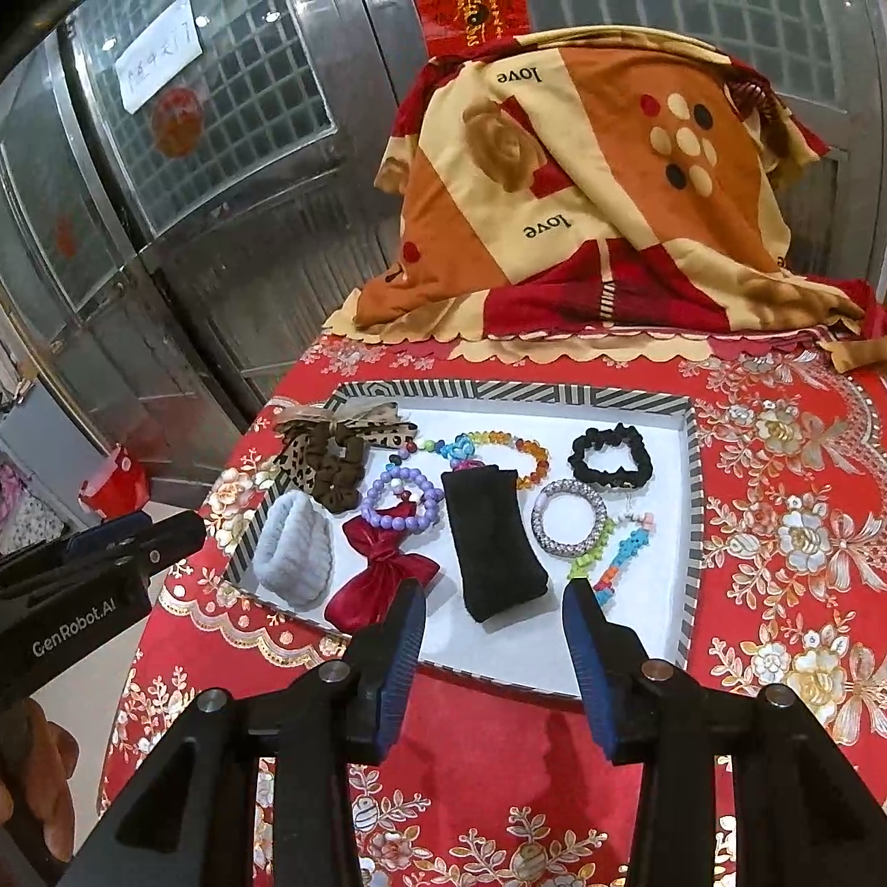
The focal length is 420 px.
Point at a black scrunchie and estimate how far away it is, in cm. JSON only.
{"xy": [621, 478], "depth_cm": 28.6}
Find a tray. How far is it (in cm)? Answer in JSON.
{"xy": [518, 648], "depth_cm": 24.5}
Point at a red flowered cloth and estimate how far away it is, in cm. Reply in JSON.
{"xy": [830, 589], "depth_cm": 21.2}
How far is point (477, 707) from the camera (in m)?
0.229
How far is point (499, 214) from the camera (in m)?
0.449
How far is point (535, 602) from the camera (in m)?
0.261
